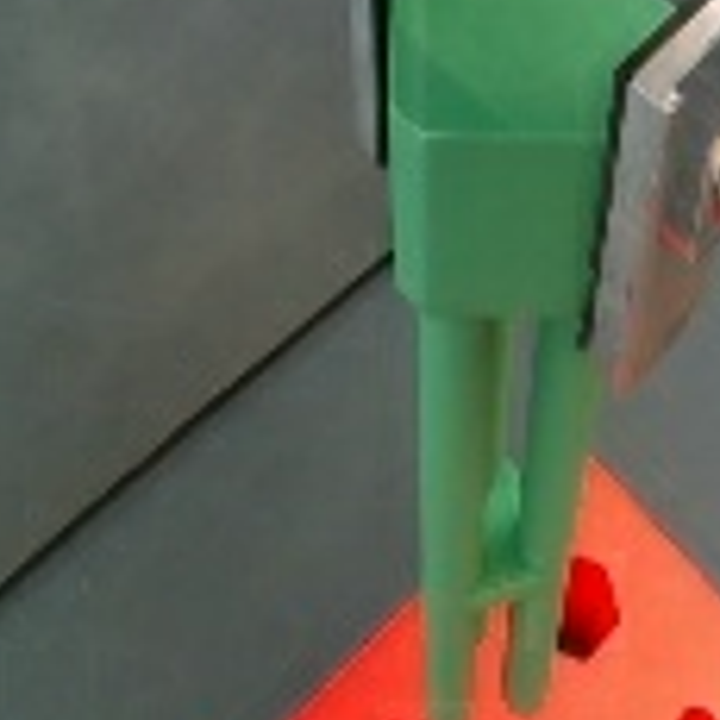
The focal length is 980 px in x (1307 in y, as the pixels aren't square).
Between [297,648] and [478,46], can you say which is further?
[297,648]

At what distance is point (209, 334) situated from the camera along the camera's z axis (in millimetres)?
466

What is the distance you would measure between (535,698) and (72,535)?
27.1 cm

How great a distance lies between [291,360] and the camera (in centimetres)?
48.6

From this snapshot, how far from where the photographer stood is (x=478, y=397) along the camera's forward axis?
16.4cm

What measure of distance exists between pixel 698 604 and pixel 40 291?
28.4 centimetres

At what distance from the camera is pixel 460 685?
0.213m

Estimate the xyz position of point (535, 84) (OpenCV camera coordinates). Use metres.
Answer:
(0.023, -0.027, 0.127)

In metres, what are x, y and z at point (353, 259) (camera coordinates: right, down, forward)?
(-0.002, -0.038, 0.504)

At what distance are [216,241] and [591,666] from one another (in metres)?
0.230

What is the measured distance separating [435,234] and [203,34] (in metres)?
0.347

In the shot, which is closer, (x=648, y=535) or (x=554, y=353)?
(x=554, y=353)

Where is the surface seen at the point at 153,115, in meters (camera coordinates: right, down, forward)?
(-0.090, -0.081, 0.449)

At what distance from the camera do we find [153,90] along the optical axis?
448mm

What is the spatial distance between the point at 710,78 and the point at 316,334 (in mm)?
388

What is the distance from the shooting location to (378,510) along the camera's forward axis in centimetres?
43.9

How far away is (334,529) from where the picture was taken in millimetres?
435

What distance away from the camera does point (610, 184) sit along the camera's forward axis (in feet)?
0.404

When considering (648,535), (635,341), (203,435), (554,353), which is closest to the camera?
(635,341)

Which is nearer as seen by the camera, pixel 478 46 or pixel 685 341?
pixel 478 46

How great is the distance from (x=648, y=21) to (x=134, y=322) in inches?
13.64

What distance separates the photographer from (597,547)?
1.191ft

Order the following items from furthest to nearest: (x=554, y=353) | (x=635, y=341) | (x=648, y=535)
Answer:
(x=648, y=535)
(x=554, y=353)
(x=635, y=341)
